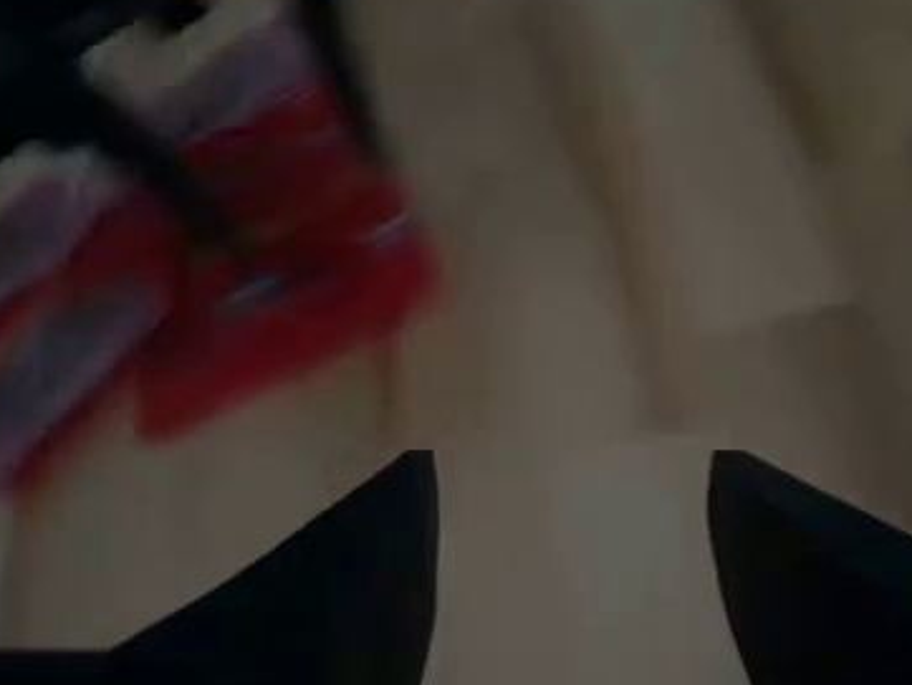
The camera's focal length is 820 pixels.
gap between jaw tips and the small shiny red candy packet at (46, 387)?
Options: 59.6 cm | 25.6 cm | 16.8 cm | 39.1 cm
Answer:
25.6 cm
